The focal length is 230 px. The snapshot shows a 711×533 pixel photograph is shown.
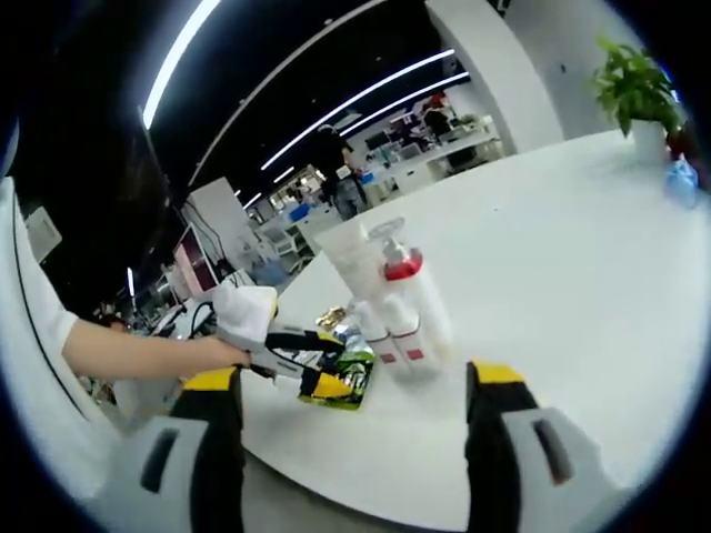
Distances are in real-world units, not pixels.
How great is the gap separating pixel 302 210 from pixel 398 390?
3333 millimetres

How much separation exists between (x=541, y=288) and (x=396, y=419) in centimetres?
24.6

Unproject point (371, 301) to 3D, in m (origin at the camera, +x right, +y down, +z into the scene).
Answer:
(0.017, 0.034, 0.217)

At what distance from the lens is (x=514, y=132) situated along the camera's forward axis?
170.8cm

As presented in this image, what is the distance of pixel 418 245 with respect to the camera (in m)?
0.549

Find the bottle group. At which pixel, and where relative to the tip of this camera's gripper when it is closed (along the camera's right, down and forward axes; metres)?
[391, 294], offset (0.023, -0.029, 0.080)

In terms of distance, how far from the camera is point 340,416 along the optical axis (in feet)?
0.804

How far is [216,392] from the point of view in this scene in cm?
7.6

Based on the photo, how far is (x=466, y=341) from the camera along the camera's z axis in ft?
0.816

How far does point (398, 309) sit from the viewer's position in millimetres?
203

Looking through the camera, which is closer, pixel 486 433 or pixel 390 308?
pixel 486 433

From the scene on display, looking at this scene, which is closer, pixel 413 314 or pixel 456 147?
pixel 413 314

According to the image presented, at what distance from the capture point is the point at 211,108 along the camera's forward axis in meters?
2.131

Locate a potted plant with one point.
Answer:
[633, 78]

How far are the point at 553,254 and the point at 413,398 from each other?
0.294 m

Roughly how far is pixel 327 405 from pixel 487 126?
16.762 feet

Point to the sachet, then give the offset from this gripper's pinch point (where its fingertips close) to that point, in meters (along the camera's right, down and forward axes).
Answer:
[354,379], offset (-0.009, 0.099, 0.161)

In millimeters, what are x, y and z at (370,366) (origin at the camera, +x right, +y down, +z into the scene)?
(23, 138, 295)

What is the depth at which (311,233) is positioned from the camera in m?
3.138

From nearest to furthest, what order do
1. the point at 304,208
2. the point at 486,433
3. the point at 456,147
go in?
the point at 486,433
the point at 456,147
the point at 304,208
